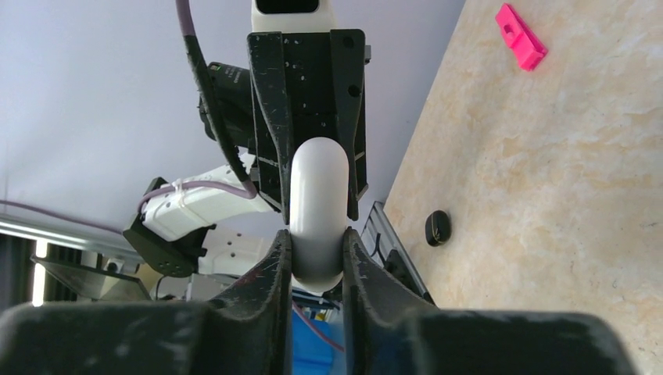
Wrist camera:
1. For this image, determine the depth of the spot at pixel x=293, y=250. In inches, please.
5.4 in
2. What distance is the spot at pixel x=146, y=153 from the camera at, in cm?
75.6 cm
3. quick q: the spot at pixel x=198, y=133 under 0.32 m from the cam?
no
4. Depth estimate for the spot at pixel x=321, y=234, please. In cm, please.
13.5 cm
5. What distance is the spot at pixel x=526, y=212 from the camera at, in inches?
14.6 in
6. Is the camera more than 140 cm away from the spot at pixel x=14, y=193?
no
